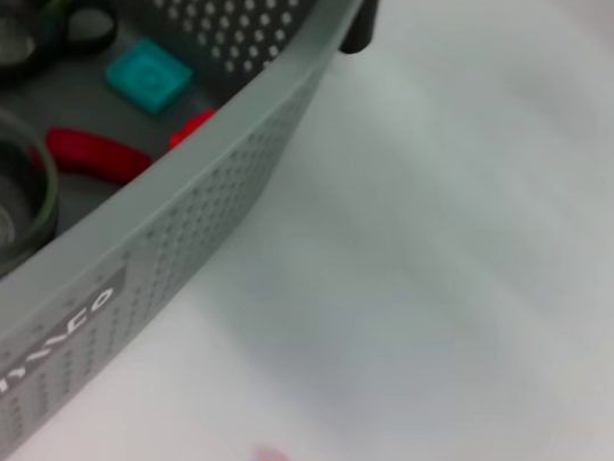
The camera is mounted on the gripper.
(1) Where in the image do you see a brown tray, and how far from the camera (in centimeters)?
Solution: Not visible.
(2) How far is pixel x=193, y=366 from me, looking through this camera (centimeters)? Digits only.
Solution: 31.0
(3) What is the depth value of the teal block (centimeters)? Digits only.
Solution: 35.7
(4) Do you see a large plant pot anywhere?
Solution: No.
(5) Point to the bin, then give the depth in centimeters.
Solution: x=251, y=181, 28.8 cm
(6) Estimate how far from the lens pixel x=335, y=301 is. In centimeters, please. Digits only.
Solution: 34.6
